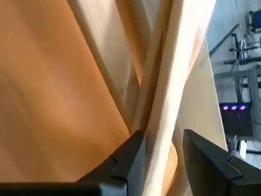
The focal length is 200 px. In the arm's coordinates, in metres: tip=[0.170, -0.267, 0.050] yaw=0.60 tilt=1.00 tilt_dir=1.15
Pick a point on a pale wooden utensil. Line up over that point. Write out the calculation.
Pale wooden utensil: at (162, 84)
Going straight down, the gripper lands at: (91, 131)
Error right in the image ≈ -0.014 m (measured in the arm's xy plane; from this camera angle, the point appears right of the landing spot)
Error up in the image ≈ 0.025 m
Image right, in the arm's axes = (cos(yaw), sin(yaw)) = (cos(0.60), sin(0.60)) = (0.825, 0.565)
Image up, in the arm's axes = (-sin(yaw), cos(yaw)) = (-0.565, 0.825)
Move = error right × image right + error up × image up = -0.014 × (0.825, 0.565) + 0.025 × (-0.565, 0.825) = (-0.026, 0.013) m
New position = tip + move = (0.170, -0.267) + (-0.026, 0.013) = (0.144, -0.254) m
Distance to move = √((-0.026)² + 0.013²) = 0.029 m
Already lined up (within 0.02 m)? 0.029 ≥ 0.02, so no
